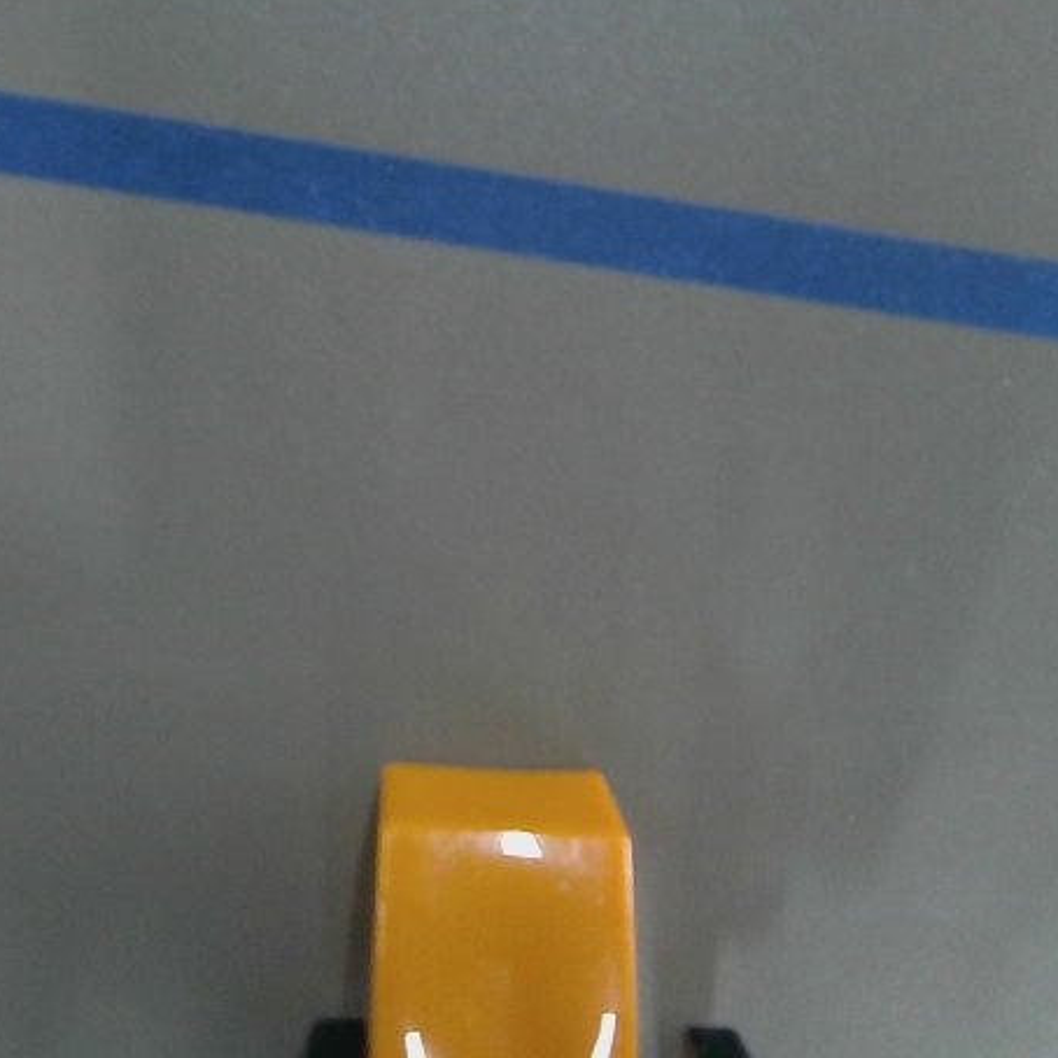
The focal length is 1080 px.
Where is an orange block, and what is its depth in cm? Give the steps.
Position in the image: (504, 954)
Edges: (376, 911), (632, 911)
Apparent span = 632 − 376 = 256 px
Real span ≈ 3.1 cm
Depth = focal length × real span ÷ apparent span = 1080 × 3.1 ÷ 256 = 13.1 cm
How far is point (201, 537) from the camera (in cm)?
14.6
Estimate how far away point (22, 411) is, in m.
0.142
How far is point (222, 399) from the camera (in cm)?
14.3
